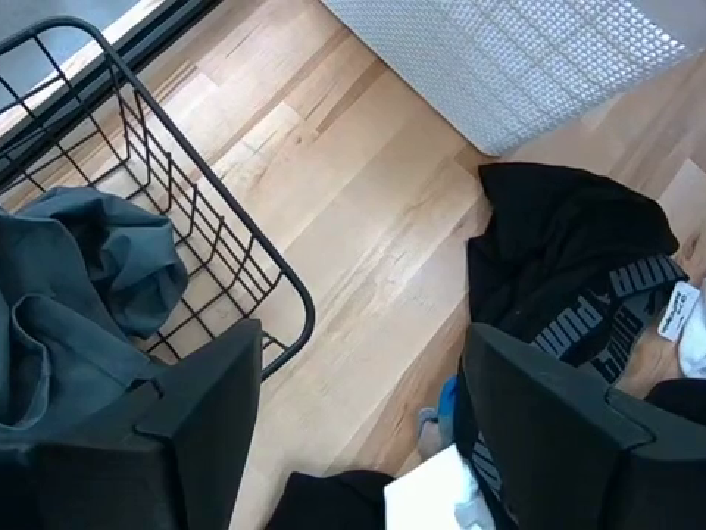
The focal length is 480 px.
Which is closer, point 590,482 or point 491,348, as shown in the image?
point 590,482

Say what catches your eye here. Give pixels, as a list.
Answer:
- pale-lettered band [605, 302]

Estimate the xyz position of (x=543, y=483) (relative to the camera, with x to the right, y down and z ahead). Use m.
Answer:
(0.030, 0.035, 0.077)

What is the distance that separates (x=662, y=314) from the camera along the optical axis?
16.93 inches

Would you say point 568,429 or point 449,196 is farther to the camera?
point 449,196

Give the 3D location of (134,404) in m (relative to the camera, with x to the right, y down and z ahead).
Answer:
(-0.031, 0.020, 0.065)

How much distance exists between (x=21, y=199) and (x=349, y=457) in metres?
0.31

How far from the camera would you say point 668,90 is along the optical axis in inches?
19.43

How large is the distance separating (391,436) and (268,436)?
96 mm

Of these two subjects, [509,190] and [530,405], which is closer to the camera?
[530,405]

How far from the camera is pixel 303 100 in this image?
0.40 meters

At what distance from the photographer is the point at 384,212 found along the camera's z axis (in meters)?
0.40

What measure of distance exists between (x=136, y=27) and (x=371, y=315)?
0.29 m

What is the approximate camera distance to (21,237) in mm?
228

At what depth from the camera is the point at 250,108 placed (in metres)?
0.39

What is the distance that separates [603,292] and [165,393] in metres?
0.41

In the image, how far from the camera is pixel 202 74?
385 millimetres

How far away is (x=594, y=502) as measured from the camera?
0.07 metres
